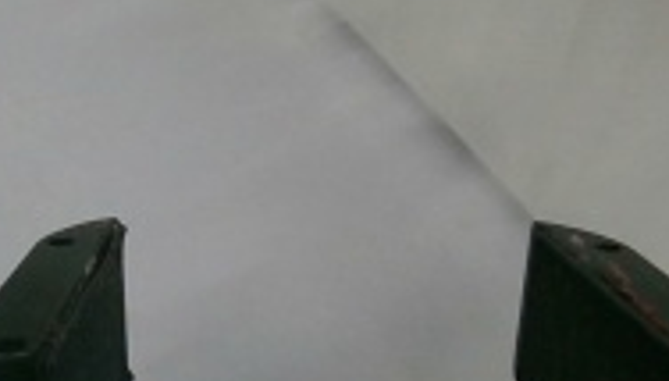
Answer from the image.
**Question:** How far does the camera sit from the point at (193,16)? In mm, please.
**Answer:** Roughly 219mm.

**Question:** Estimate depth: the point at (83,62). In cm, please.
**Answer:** 20.6cm, roughly.

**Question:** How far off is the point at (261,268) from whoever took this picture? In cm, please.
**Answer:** 17.0cm, roughly.

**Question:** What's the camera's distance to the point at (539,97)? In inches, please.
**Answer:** 6.0in, roughly.

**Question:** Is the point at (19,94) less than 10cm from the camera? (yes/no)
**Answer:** no

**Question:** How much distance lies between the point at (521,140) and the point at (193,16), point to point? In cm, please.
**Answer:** Approximately 10.3cm.

